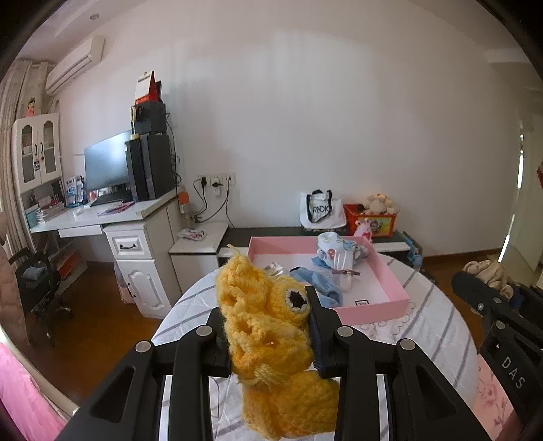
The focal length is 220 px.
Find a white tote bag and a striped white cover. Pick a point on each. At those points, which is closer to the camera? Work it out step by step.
White tote bag: pixel (321, 212), depth ≈ 163.7 cm
Striped white cover: pixel (434, 323), depth ≈ 38.0 cm
Compare the depths: 38.0 < 163.7
Closer: striped white cover
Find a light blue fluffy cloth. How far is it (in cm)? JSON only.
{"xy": [331, 294], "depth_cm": 47.1}
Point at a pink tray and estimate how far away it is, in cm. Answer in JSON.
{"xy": [377, 287], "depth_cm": 53.0}
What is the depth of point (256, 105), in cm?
153.3
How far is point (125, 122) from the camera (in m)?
1.66
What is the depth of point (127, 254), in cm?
133.4
